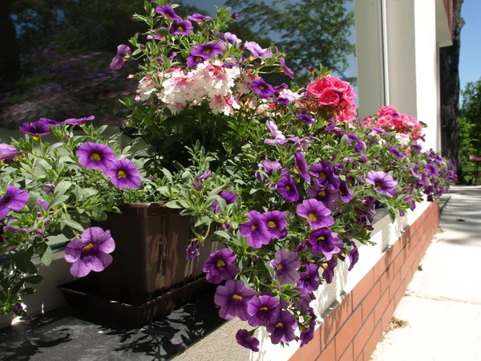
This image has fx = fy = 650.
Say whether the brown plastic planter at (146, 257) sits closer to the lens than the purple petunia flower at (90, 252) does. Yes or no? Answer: no
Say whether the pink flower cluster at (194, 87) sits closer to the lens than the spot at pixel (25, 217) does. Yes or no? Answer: no
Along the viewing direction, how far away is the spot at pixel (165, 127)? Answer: Approximately 86.6 cm.
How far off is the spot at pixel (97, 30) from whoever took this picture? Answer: Looks like 93.9 cm.
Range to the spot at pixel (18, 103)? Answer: Looks like 82.9 cm.
